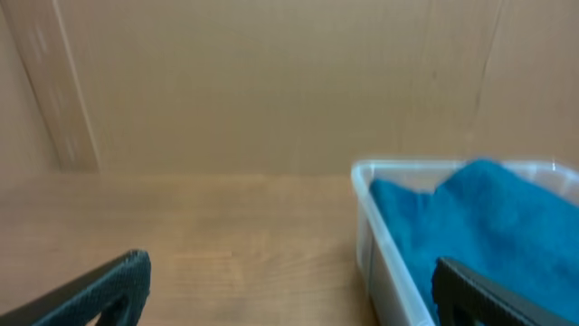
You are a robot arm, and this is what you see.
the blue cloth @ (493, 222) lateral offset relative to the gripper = 19.1 centimeters to the right
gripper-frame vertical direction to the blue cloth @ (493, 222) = down
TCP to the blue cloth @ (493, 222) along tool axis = 15.1 centimeters
